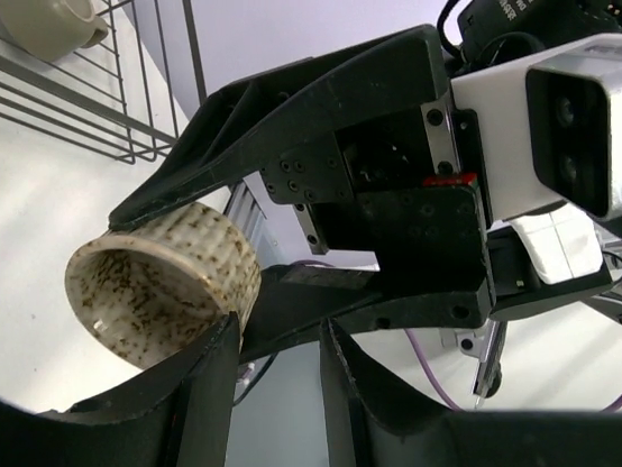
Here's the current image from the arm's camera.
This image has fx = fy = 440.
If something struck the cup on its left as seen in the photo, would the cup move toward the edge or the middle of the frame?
The middle.

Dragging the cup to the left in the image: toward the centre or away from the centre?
Away from the centre.

